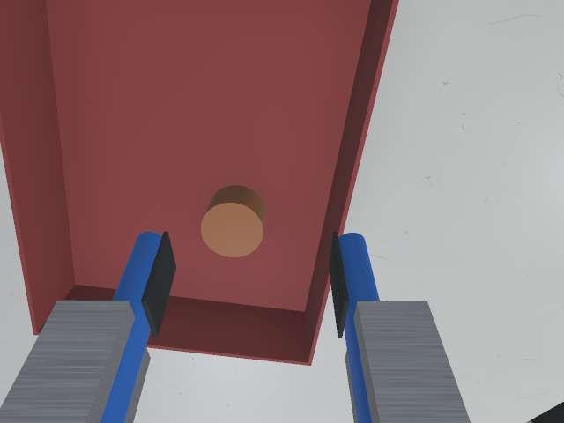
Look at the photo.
Find the distance between the cylinder at (233,221) and the bin at (181,133). Measure in metres. -> 0.063 metres
Distance of the cylinder at (233,221) from the lens? Measure in metres. -> 0.238 metres
What is the distance between the camera and the spot at (109,41)? Measure in metres. -> 0.220 metres
